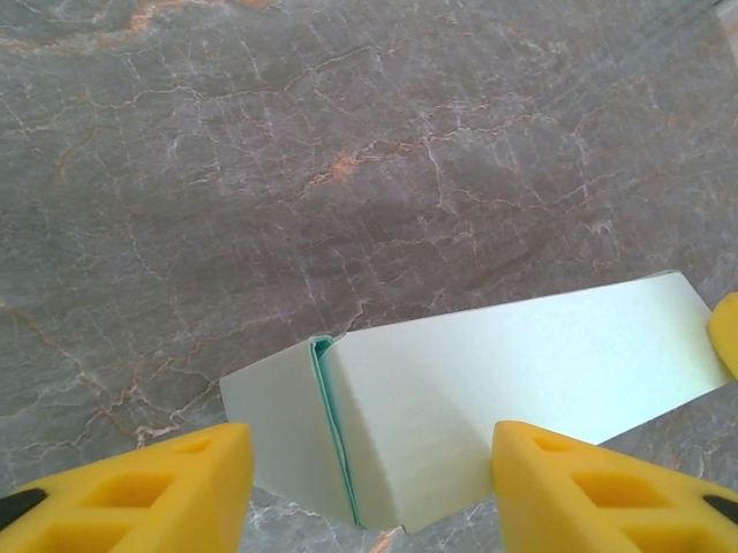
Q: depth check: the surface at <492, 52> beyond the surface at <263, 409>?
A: yes
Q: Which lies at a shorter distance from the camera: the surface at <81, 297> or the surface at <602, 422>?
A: the surface at <602, 422>
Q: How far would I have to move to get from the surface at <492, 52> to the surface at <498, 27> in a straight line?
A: approx. 3 cm
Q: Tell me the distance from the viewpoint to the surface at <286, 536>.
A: approx. 18 cm
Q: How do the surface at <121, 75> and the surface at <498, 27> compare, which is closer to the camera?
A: the surface at <121, 75>
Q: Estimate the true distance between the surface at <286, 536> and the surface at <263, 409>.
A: approx. 7 cm
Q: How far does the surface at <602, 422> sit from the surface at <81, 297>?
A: approx. 18 cm
